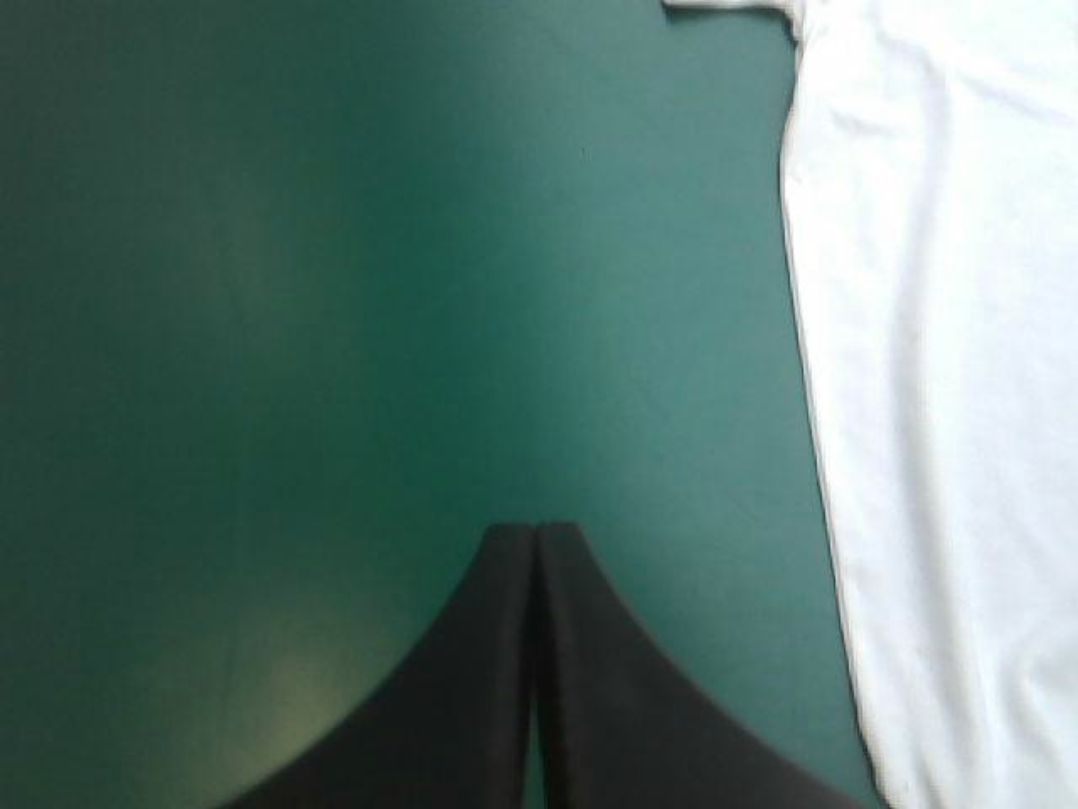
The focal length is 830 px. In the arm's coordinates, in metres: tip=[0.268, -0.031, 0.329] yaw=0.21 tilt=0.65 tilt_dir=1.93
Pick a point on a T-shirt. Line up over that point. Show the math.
T-shirt: at (930, 147)
Where the gripper would land: (604, 593)
Offset right in the image ~ 0.164 m
Offset up in the image ~ 0.202 m
Image right, in the arm's axes = (cos(yaw), sin(yaw)) = (cos(0.21), sin(0.21)) = (0.978, 0.208)
Image up, in the arm's axes = (-sin(yaw), cos(yaw)) = (-0.208, 0.978)
Move = offset right * image right + offset up * image up = 0.164 * (0.978, 0.208) + 0.202 * (-0.208, 0.978) = (0.118, 0.232) m
Goal = tip + move = (0.268, -0.031) + (0.118, 0.232) = (0.386, 0.201) m
Distance to move = sqrt(0.118**2 + 0.232**2) = 0.260 m
Lined up to begin with (within 0.02 m)? 0.260 >= 0.02, so no
